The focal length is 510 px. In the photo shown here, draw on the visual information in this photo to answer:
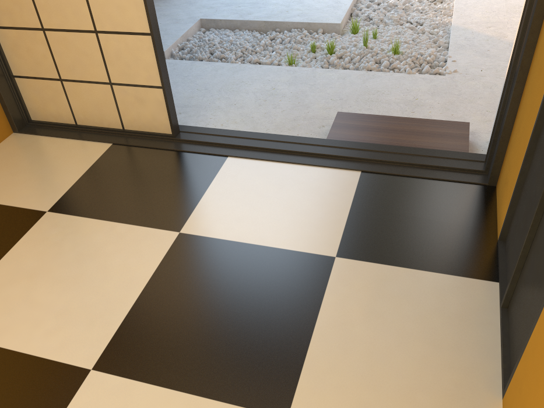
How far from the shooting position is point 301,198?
7.50 ft

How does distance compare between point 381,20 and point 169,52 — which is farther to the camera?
point 381,20

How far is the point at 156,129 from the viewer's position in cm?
276

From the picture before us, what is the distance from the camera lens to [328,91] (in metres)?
3.39

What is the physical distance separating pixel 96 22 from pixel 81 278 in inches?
49.2

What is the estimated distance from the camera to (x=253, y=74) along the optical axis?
3.66 meters

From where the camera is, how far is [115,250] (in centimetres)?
209

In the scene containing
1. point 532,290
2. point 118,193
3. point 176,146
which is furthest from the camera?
point 176,146

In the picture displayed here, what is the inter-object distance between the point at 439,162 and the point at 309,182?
1.99ft

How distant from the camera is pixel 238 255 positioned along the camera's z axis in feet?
6.62

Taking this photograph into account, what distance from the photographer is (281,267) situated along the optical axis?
1.95 metres

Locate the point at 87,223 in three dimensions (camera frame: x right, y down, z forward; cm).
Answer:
(-81, 9, 224)

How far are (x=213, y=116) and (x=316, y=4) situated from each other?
1.93 metres

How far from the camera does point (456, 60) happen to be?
3.63m

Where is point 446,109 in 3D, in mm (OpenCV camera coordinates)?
(1024, -549, 3101)

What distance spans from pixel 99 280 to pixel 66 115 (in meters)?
1.31

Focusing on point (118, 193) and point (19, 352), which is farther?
point (118, 193)

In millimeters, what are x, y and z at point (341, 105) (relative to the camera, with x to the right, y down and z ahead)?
(425, -603, 3231)

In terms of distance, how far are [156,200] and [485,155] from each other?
1545 mm

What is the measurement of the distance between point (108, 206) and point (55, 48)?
3.02 ft

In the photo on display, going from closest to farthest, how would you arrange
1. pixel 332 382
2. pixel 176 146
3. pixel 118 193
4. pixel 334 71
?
pixel 332 382, pixel 118 193, pixel 176 146, pixel 334 71

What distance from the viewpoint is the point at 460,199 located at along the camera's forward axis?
2.22 m

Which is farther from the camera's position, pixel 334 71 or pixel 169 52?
pixel 169 52
